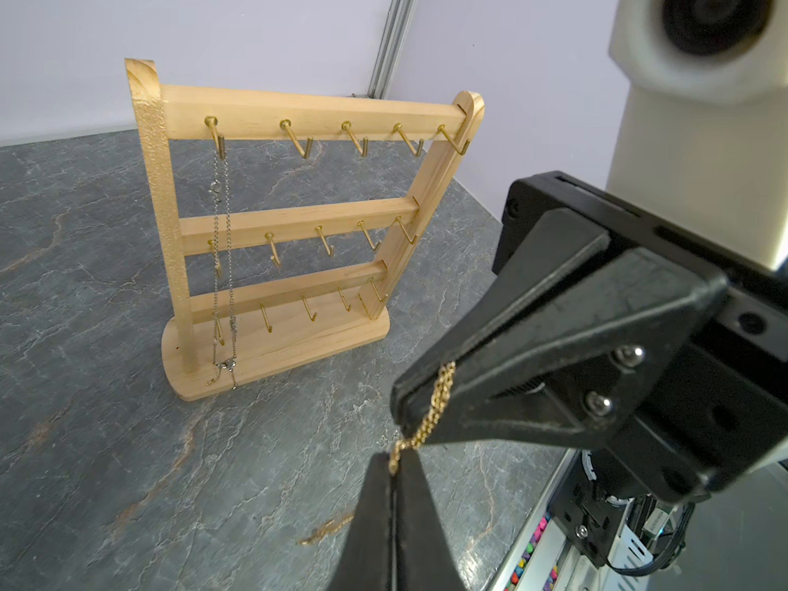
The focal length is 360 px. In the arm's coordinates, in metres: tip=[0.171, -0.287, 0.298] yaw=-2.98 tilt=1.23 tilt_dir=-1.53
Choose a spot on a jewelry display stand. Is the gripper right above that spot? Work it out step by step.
Jewelry display stand: at (307, 114)
Spot straight below the gripper: (386, 471)
Error right in the picture ~ -0.045 m
Error up in the picture ~ 0.182 m
Picture right, in the arm's axes = (cos(yaw), sin(yaw)) = (cos(-2.98), sin(-2.98)) = (-0.987, -0.161)
Picture up, in the arm's axes = (-sin(yaw), cos(yaw)) = (0.161, -0.987)
Move = error right * picture right + error up * picture up = -0.045 * (-0.987, -0.161) + 0.182 * (0.161, -0.987) = (0.074, -0.172) m
Goal = tip + move = (0.171, -0.287) + (0.074, -0.172) = (0.245, -0.459) m
Distance to move = sqrt(0.074**2 + (-0.172)**2) = 0.187 m
Lined up (within 0.02 m)? 0.187 >= 0.02, so no
